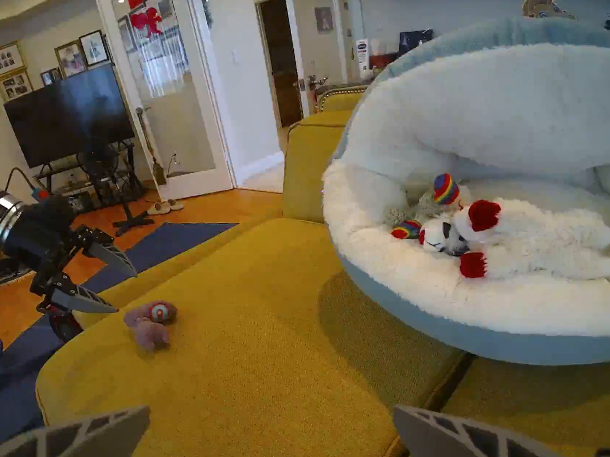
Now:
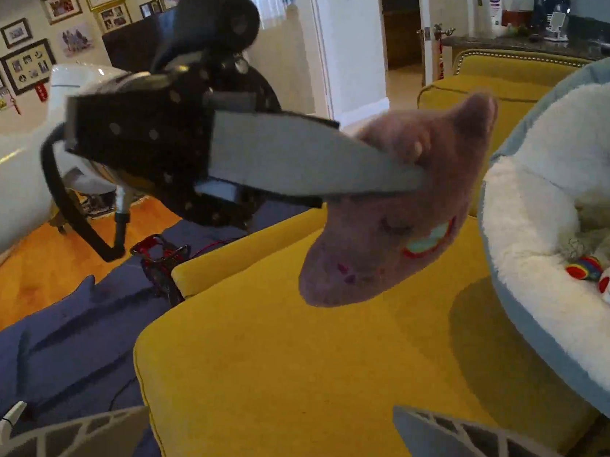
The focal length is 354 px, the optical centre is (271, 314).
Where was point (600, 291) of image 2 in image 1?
[420, 243]
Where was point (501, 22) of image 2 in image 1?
[368, 66]
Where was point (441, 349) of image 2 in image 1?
[312, 328]
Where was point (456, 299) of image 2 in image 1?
[323, 288]
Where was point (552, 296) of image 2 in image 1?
[379, 254]
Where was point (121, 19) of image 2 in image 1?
[23, 88]
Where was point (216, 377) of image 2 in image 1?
[113, 387]
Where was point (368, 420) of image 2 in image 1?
[252, 394]
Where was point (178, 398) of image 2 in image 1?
[76, 414]
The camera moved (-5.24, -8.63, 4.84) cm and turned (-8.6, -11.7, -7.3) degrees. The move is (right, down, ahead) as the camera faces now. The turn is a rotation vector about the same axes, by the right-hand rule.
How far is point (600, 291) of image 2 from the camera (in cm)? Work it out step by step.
In image 1: (420, 243)
Lens distortion: too large to triangulate
Depth ≈ 29.0 cm
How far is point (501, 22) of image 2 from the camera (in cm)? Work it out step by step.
In image 1: (368, 66)
Lens distortion: too large to triangulate
Depth ≈ 129.9 cm
